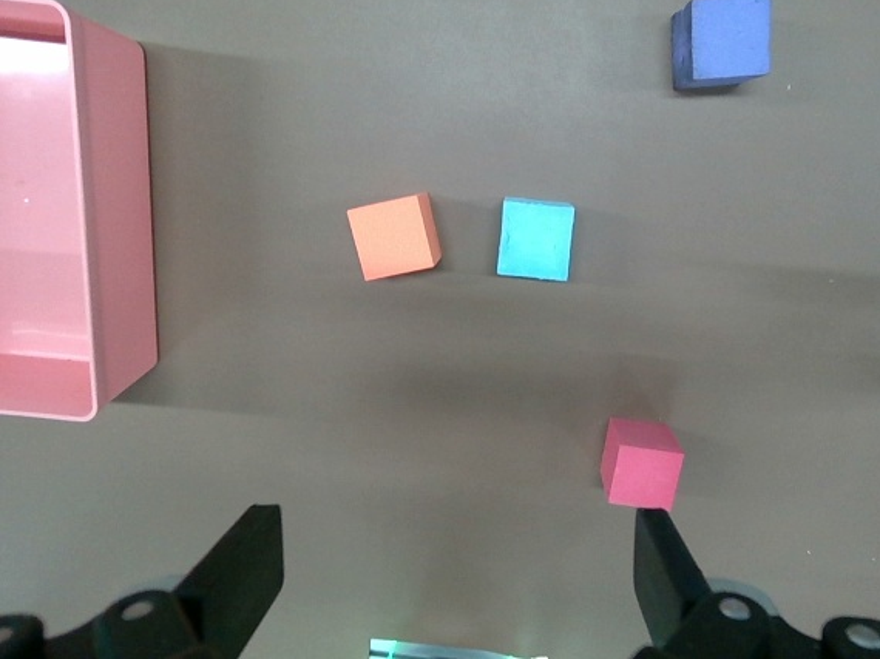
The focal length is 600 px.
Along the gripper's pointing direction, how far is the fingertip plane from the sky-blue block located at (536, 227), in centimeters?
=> About 32.8 centimeters.
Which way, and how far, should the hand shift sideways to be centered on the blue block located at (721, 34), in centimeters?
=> Should be 17.9 centimeters to the right.
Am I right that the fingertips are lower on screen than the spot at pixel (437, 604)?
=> No.
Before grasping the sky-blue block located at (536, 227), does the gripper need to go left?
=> no
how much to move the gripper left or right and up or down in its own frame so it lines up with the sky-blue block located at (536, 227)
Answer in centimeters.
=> The gripper should go 4.0 centimeters to the right and 8.8 centimeters up.
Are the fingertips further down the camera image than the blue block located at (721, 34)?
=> Yes.
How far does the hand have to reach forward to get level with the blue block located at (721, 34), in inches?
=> Approx. 12.1 inches.
